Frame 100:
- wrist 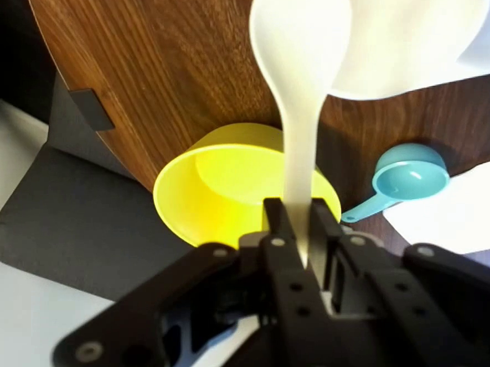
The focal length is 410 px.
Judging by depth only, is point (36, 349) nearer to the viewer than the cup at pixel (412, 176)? No
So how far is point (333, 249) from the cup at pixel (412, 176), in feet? 0.9
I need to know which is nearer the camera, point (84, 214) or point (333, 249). point (333, 249)
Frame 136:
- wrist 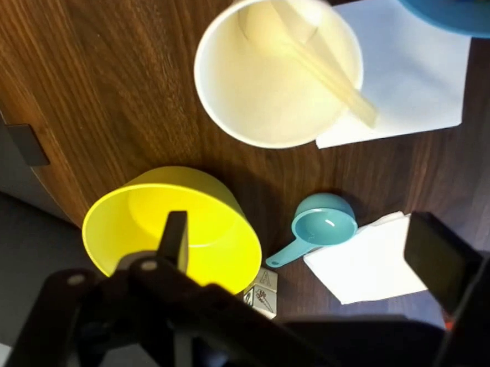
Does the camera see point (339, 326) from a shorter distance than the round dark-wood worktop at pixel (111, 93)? Yes
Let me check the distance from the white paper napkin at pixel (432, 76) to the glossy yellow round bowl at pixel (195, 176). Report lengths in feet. 0.7
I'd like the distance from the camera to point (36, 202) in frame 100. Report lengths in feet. 4.4
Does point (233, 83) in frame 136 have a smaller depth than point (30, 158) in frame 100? Yes
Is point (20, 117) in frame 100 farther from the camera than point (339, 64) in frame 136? Yes
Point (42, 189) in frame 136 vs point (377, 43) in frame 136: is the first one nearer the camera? No
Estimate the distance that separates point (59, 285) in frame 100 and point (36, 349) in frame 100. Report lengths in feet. 0.7
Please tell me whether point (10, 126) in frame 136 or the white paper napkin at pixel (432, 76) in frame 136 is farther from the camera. point (10, 126) in frame 136
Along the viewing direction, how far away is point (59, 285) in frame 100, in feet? 4.8
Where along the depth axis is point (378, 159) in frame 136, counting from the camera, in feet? 1.3
